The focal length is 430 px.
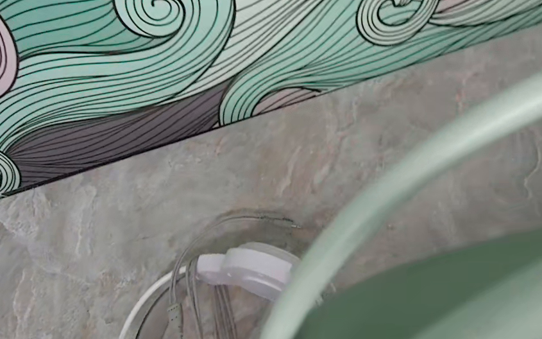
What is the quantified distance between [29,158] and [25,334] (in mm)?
254

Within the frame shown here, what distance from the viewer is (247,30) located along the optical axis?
1.860ft

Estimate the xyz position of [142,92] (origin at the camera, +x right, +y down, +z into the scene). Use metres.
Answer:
(-0.185, -0.102, 0.607)

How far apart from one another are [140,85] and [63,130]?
0.139m

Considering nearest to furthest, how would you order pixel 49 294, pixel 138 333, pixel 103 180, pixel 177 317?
pixel 138 333
pixel 177 317
pixel 49 294
pixel 103 180

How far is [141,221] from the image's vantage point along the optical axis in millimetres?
581

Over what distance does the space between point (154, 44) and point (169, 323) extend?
0.325 meters

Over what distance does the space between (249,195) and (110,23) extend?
0.872ft

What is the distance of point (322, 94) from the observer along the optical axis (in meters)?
0.659

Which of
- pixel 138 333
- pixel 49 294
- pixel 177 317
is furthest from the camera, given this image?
pixel 49 294

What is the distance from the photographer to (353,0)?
56.5 centimetres

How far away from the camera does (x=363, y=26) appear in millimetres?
595

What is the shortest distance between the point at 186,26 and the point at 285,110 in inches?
7.06

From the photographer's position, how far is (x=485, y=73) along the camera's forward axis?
58.8 cm

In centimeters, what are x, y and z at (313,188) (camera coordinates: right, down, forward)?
(5.2, 2.3, 55.0)

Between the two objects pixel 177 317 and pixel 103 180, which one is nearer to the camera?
pixel 177 317

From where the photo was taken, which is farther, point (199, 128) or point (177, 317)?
point (199, 128)

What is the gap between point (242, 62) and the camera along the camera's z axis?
23.62 inches

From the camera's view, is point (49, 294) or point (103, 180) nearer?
point (49, 294)

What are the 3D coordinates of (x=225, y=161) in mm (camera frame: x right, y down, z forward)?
(-66, -10, 605)

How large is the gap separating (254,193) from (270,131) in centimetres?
9.7

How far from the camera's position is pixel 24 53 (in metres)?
0.531

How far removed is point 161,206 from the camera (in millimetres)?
588
